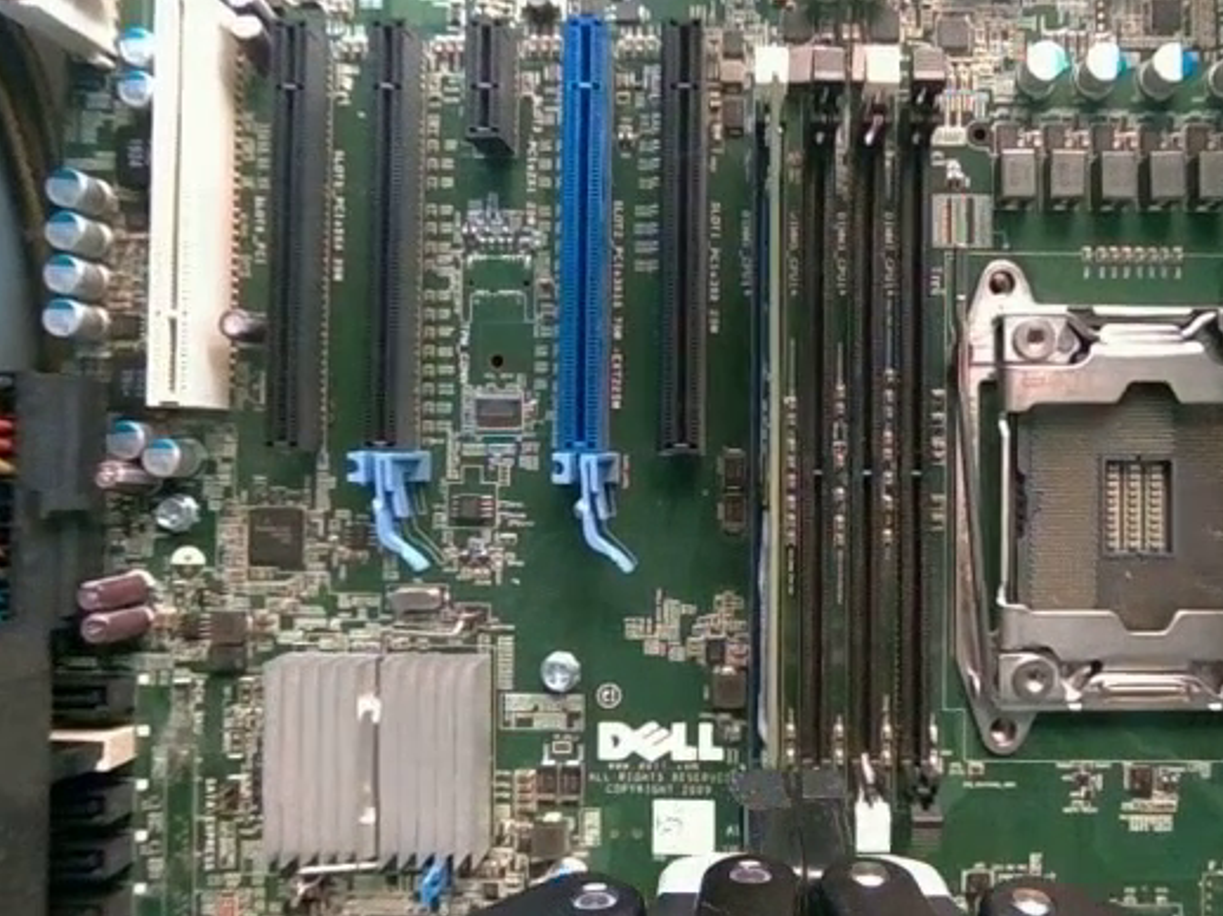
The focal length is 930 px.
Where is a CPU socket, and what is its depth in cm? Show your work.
Location: (1134, 577)
Edges: (1137, 309), (1140, 710)
Size in the image = sqrt((1140 - 1137)**2 + (710 - 309)**2) = 401 px
True size ~ 8.3 cm
Distance = focal length * true size / size in the image = 930 * 8.3 / 401 = 19.2 cm
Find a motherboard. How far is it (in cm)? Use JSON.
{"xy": [709, 345], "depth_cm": 19.8}
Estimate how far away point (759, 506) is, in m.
0.195
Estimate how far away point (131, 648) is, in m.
0.196
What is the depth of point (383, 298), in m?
0.191
